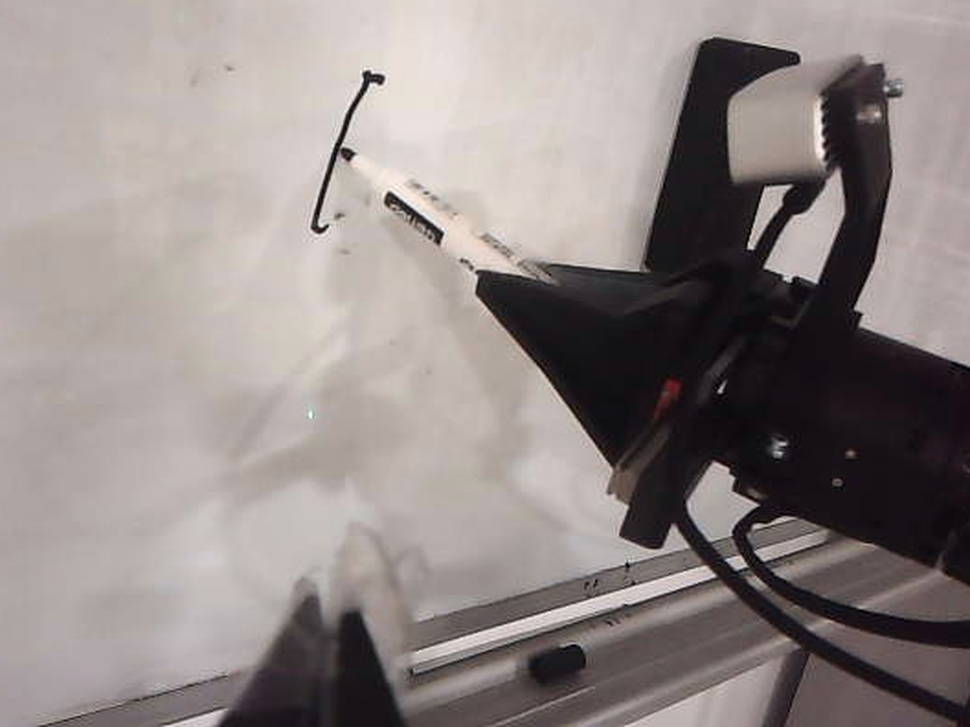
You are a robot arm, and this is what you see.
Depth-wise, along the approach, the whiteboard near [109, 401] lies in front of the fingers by 19 centimetres.
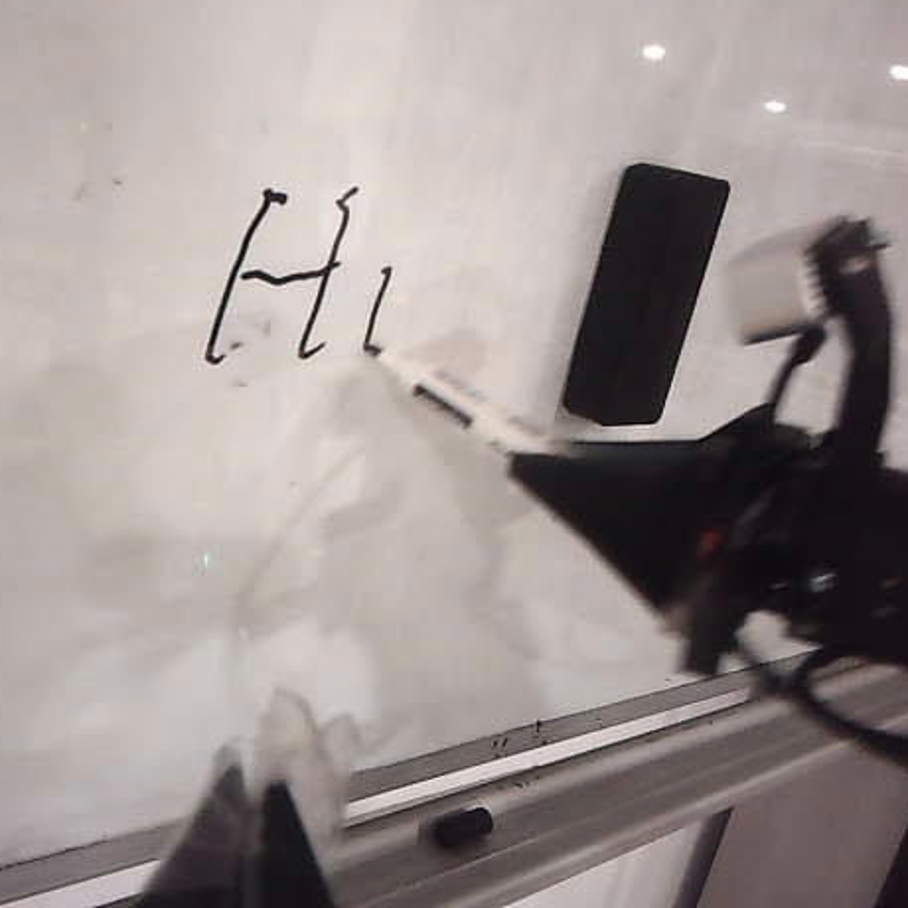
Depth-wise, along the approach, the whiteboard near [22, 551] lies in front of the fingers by 19 centimetres.
